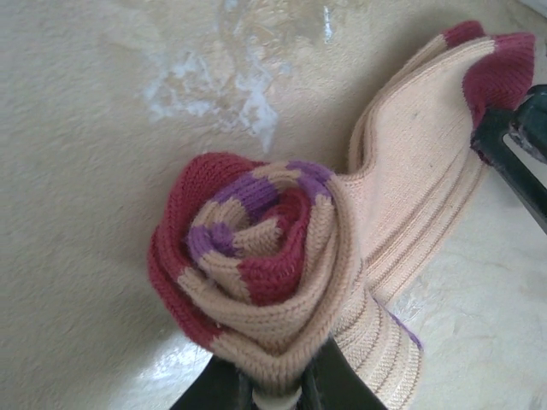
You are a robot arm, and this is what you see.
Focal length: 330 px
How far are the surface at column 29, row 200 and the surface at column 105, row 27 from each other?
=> 46 millimetres
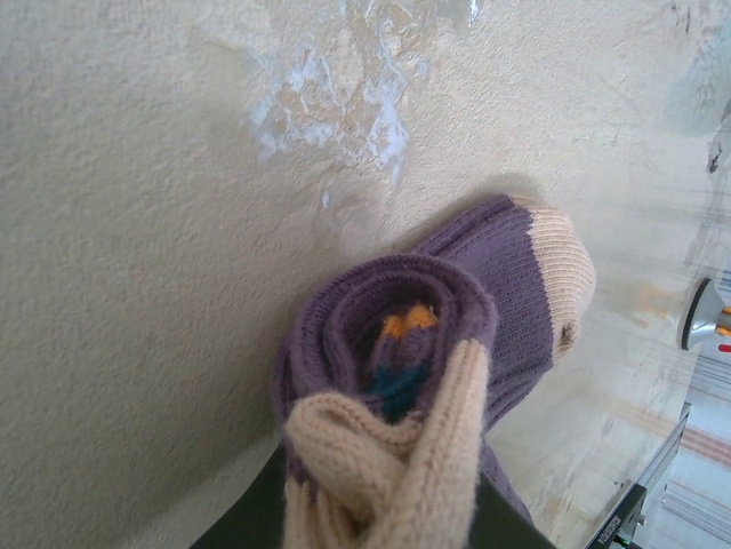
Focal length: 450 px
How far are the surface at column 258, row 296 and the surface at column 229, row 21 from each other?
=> 49 millimetres
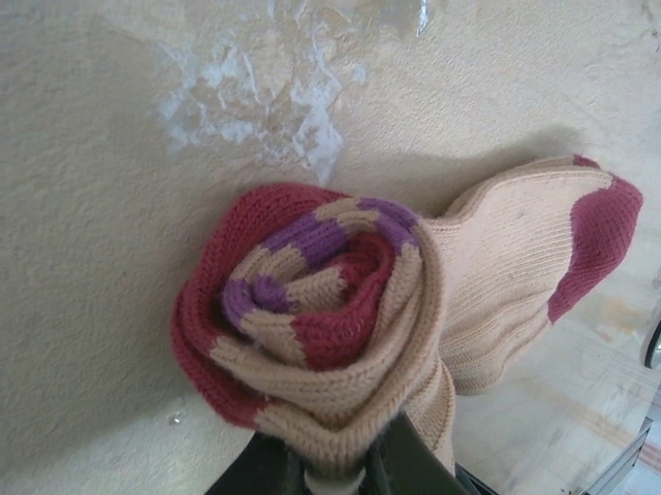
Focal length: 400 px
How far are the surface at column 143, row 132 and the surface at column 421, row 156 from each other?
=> 75 millimetres
